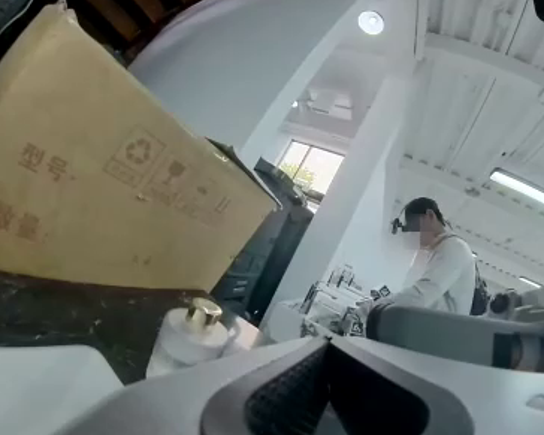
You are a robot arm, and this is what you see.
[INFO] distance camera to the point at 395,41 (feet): 4.1
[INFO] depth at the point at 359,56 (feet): 6.2
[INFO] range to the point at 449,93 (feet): 5.1
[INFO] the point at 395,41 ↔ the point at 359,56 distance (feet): 2.4
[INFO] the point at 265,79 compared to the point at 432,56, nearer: point at 265,79
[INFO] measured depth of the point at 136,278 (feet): 1.2
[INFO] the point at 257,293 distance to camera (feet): 5.0
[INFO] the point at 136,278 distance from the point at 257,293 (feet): 4.1
